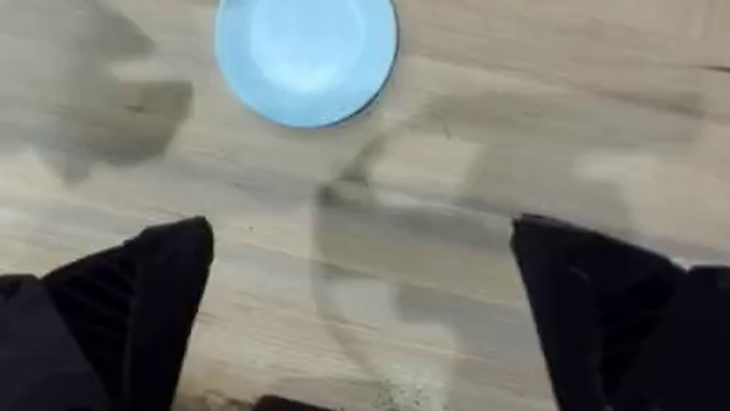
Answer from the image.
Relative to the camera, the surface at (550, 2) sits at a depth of 40.8cm.
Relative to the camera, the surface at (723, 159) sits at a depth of 41.5cm.
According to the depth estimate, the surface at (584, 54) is 41.1cm from the camera.
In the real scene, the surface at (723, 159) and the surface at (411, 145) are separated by 19.5cm, point to point.
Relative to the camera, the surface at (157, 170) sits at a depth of 43.4cm.
